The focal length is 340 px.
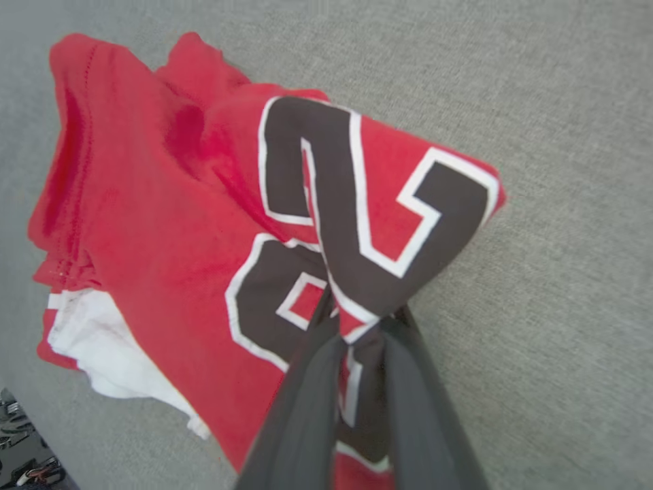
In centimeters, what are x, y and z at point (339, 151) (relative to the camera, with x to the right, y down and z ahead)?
(0.3, -2.4, 8.5)

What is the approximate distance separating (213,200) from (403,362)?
9.2 cm

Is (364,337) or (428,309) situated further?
(428,309)

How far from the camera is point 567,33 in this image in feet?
0.466

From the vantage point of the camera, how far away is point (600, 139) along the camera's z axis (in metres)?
0.127

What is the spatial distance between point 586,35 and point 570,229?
0.094 metres

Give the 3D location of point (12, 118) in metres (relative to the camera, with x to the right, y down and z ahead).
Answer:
(-0.250, -0.101, 0.270)

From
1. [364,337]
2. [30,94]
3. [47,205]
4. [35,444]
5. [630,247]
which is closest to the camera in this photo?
[364,337]

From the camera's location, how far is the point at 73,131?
0.164 m

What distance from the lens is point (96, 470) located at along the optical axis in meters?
0.190

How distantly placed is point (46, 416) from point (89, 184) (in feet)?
0.512

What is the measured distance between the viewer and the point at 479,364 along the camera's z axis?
125 mm

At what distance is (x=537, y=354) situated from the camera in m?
0.119

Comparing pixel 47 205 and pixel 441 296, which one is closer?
pixel 441 296

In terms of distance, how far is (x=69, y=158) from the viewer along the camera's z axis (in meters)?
0.168

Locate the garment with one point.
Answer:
(174,258)

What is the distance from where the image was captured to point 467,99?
0.148 meters

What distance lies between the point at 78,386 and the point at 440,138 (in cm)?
24.4
